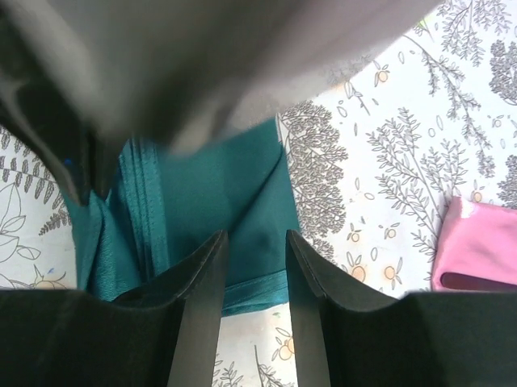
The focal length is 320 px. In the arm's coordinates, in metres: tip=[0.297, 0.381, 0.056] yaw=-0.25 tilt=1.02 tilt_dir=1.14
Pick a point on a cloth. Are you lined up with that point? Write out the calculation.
Cloth: pixel (167, 201)
Spot straight below the gripper: (241, 237)
Error right in the image: about -0.040 m
Error up in the image: about 0.020 m
Image right, in the arm's axes = (cos(yaw), sin(yaw)) = (cos(-0.25), sin(-0.25)) = (0.969, -0.247)
Image up, in the arm's axes = (-sin(yaw), cos(yaw)) = (0.247, 0.969)
Move = error right * image right + error up * image up = -0.040 * (0.969, -0.247) + 0.020 * (0.247, 0.969) = (-0.034, 0.029) m
New position = tip + move = (0.297, 0.381) + (-0.034, 0.029) = (0.263, 0.410) m
Length of the move = sqrt((-0.034)^2 + 0.029^2) = 0.045 m
Lined up (within 0.02 m)? 0.045 >= 0.02, so no
